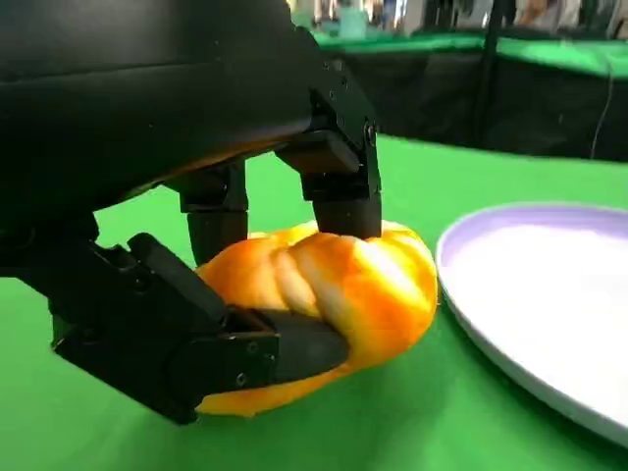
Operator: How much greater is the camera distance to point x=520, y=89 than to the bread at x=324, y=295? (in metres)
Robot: 0.710
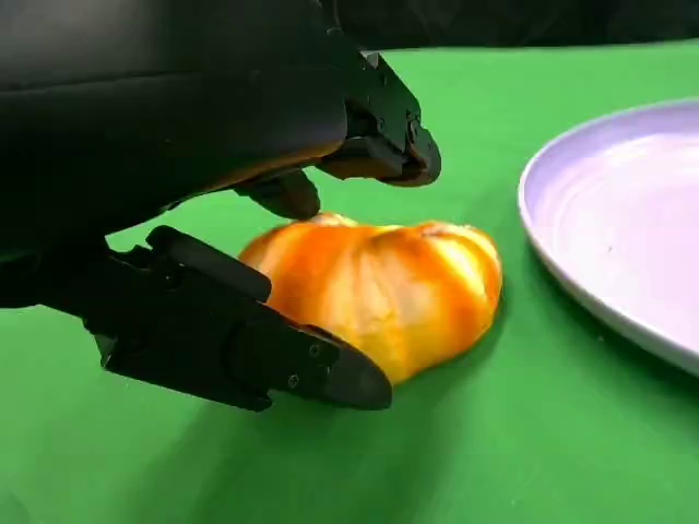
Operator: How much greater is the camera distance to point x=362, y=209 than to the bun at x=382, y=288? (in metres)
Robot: 0.116
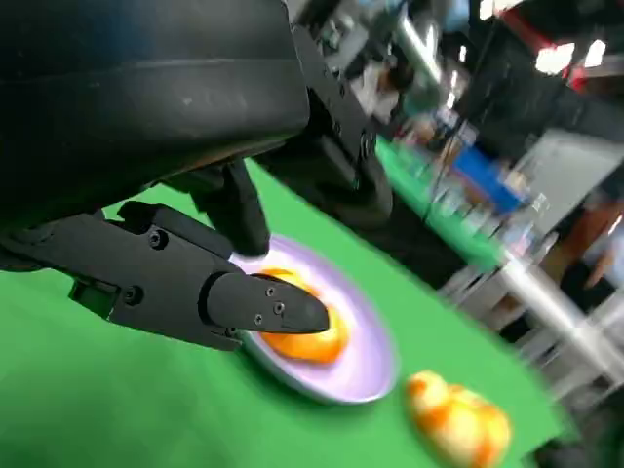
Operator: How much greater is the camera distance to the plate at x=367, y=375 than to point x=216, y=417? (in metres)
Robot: 0.118
